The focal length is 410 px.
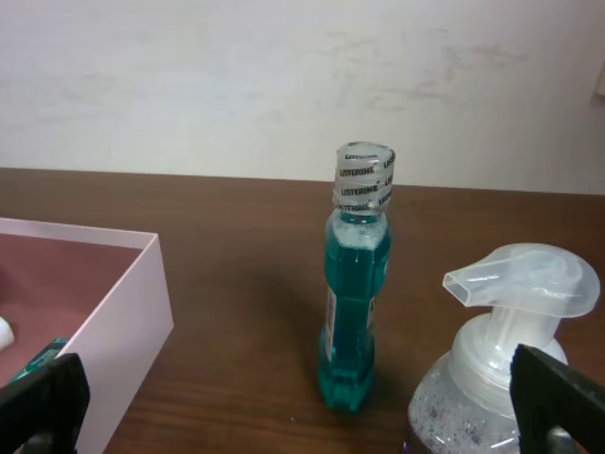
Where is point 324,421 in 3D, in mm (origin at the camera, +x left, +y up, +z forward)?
(-14, -130, 274)

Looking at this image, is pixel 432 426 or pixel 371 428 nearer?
pixel 432 426

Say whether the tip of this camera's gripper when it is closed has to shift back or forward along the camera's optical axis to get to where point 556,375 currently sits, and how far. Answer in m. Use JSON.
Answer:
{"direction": "back", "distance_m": 0.020}

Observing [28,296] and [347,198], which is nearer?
[347,198]

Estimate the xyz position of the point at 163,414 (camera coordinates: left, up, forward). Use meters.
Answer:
(0.095, -0.127, 0.273)

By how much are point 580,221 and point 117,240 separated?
55.1 cm

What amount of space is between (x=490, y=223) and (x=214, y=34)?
430 millimetres

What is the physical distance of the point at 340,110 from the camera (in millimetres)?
568

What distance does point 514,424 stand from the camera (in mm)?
85

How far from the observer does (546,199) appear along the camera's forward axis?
23.22 inches

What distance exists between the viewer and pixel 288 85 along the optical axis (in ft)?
1.818

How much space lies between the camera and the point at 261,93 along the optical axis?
1.845 feet

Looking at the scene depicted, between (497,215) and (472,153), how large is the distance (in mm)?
98

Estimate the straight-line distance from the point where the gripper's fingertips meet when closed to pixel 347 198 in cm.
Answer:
13.1

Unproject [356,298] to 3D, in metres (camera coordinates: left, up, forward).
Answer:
(-0.029, -0.040, 0.230)

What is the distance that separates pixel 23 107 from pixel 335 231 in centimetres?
60.5

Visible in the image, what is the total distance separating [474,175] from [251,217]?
1.083ft

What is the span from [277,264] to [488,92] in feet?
1.182

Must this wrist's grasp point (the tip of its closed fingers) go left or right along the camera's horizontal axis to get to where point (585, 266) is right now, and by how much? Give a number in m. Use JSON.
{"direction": "right", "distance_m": 0.104}

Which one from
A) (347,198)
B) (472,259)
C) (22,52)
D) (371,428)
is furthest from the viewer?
(22,52)

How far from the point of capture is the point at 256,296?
0.386 meters

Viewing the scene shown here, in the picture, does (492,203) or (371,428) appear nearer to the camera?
(371,428)

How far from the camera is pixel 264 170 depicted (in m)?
0.622

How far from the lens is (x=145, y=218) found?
1.675 ft

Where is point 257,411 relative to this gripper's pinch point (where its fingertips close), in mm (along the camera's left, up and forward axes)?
(26, -92, 184)

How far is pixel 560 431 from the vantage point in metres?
0.073

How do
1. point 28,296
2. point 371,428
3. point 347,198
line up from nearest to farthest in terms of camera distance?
point 347,198 → point 371,428 → point 28,296
